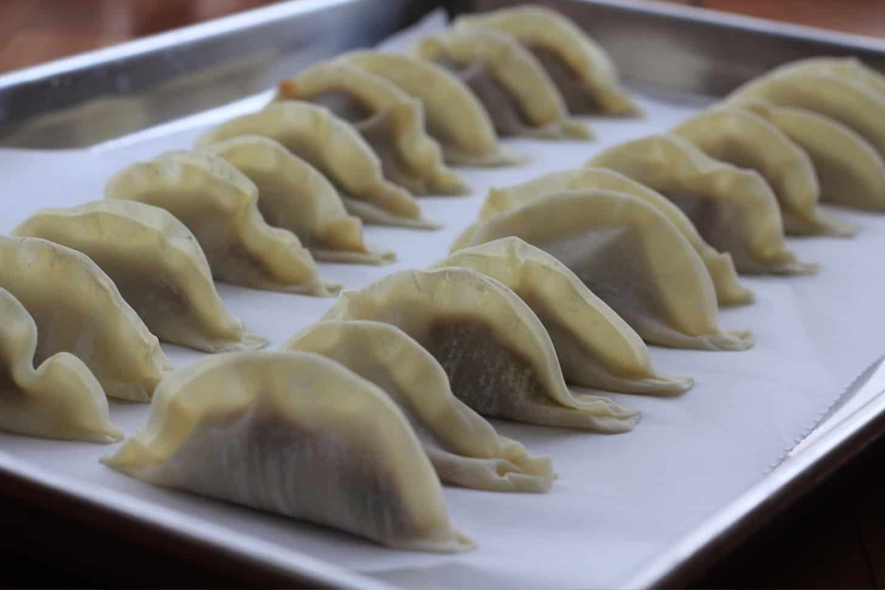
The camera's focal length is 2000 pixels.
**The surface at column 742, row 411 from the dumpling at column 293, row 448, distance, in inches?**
5.2 inches

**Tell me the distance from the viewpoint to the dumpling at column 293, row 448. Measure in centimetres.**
44.0 centimetres

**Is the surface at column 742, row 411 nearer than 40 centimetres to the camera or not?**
No

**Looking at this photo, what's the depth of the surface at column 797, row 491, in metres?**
0.429 metres

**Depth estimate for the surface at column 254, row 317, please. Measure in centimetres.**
57.1 centimetres

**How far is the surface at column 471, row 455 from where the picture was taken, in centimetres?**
47.0 centimetres

